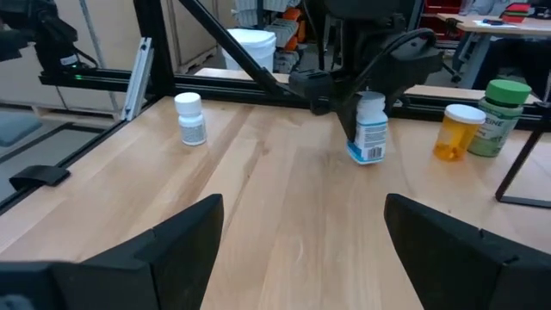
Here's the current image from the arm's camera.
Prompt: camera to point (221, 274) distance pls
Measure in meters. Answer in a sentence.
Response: From where the picture was taken, point (221, 274) is about 0.232 m away.

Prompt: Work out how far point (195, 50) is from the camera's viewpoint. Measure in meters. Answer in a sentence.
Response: The range from the camera to point (195, 50) is 3.052 m.

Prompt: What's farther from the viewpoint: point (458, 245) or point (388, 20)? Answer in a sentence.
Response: Depth comparison of point (458, 245) and point (388, 20): the farther is point (388, 20).

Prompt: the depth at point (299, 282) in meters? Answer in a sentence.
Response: From where the picture was taken, point (299, 282) is about 0.228 m away.

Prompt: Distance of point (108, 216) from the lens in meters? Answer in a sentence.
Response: The distance from the camera to point (108, 216) comes out to 0.281 m.

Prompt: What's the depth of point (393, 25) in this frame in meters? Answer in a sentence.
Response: In camera coordinates, point (393, 25) has a depth of 0.288 m.

